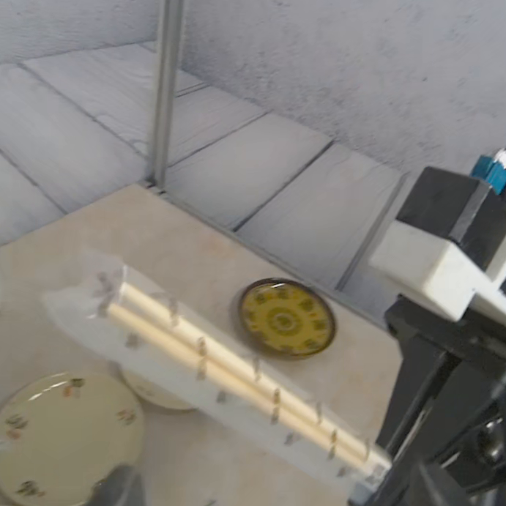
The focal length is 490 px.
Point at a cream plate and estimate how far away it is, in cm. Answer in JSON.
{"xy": [72, 419], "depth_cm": 53.4}
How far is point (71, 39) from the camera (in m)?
0.72
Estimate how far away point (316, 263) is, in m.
0.86
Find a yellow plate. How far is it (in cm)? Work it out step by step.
Location: (282, 313)
Edge pixels: (241, 295), (332, 340)
Span in the image = sqrt((332 - 241)^2 + (340 - 295)^2) = 102 px
Actual span: about 14.5 cm
Depth = focal length * actual span / span in the image = 490 * 14.5 / 102 = 69.7 cm
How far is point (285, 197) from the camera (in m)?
0.86
